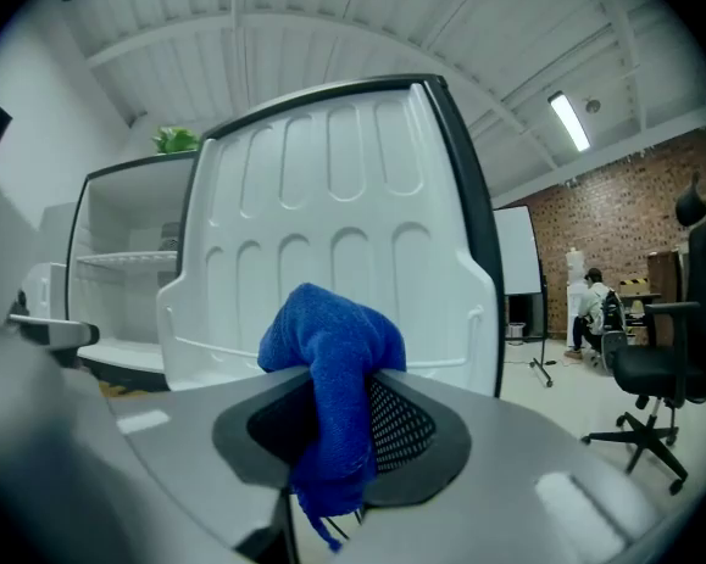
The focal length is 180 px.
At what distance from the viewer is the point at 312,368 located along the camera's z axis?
8.6 cm

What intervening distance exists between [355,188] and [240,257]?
0.156m

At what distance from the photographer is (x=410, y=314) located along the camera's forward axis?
16.3cm

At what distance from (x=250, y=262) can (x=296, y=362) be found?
5.86 inches

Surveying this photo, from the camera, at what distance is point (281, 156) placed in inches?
7.75

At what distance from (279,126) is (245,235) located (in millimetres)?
167

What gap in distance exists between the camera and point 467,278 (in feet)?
0.433

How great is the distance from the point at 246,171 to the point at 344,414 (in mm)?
288

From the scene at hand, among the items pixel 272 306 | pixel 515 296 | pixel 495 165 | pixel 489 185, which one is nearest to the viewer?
pixel 272 306

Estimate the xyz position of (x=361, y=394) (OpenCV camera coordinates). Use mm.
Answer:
(5, 57, 85)

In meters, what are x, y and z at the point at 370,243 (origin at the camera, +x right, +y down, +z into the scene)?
(0.016, -0.037, 0.173)

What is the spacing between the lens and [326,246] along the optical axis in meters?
0.180

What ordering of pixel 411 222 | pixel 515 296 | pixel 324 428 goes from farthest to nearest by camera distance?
pixel 515 296 → pixel 411 222 → pixel 324 428

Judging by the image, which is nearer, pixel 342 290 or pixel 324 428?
pixel 324 428

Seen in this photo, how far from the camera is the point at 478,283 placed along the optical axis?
11.8 cm

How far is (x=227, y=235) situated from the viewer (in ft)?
0.674

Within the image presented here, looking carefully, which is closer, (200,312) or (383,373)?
(383,373)

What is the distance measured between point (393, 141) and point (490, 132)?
2.937m

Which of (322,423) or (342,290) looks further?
(342,290)

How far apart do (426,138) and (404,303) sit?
0.573 ft

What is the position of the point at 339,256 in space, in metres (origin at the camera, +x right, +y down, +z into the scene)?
(-0.013, -0.025, 0.178)

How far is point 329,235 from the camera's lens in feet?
0.591

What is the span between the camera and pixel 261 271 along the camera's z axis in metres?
0.193
